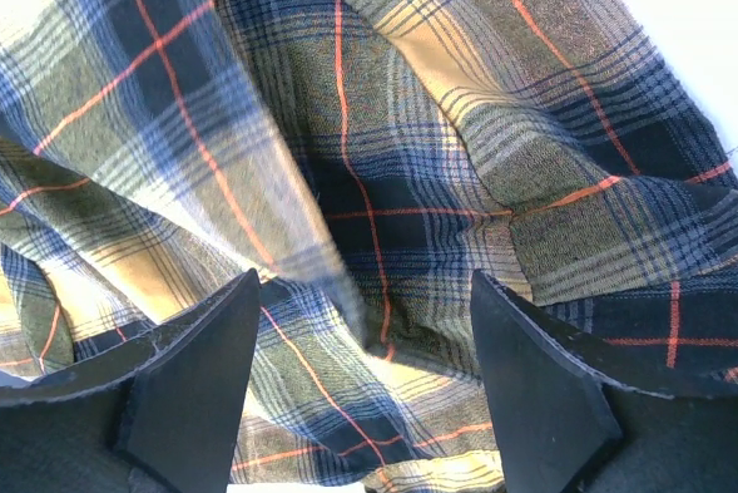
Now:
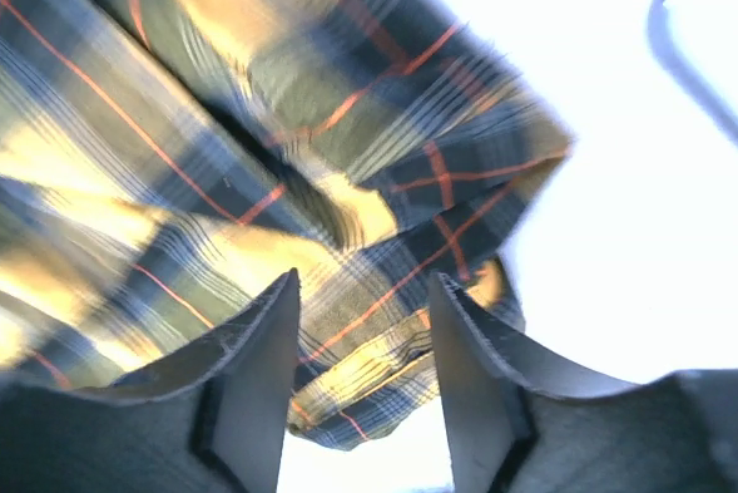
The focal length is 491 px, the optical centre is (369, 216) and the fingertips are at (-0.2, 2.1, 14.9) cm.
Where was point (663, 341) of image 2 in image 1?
out of view
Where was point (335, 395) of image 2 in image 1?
[430, 480]
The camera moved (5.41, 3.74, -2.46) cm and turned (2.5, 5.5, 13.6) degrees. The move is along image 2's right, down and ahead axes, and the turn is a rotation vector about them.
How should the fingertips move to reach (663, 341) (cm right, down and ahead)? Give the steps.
Same point in image 1: out of view, so can't triangulate
Depth ≈ 23.7 cm
Right of the camera ≈ 14.4 cm
Down from the camera ≈ 6.1 cm
From the fingertips = (right, down, depth) - fingertips = (14.4, 6.1, 23.7) - (-0.2, 2.1, 14.9) = (14.6, 4.0, 8.8) cm
Between the fingers? no
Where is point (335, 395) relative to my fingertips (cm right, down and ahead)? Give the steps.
Same point in image 1: (430, 480)
Lens distortion: small
Without the rotation = (430, 480) rotated by (-2.5, -5.5, -13.6) degrees = (447, 488)
Parallax in x = 447 - 335 = 112 px
Pixels from centre = 447 - 369 = 78 px
Depth = (focal length · move right - pixels from centre · move ahead) / parallax = (491 · 5.41 - 78 · (-2.46)) / 112 = (2656.31 - (-191.88)) / 112 = 2848.19 / 112 = 25.4 cm
Right of the camera = (x - centre x) · depth / focal length = (335 - 369) · 25.4 / 491 = -1.8 cm
Down from the camera = (y - centre y) · depth / focal length = (395 - 216) · 25.4 / 491 = 9.3 cm
From the fingertips = (right, down, depth) - fingertips = (-1.8, 9.3, 25.4) - (-0.2, 2.1, 14.9) = (-1.6, 7.2, 10.5) cm
Between the fingers? no
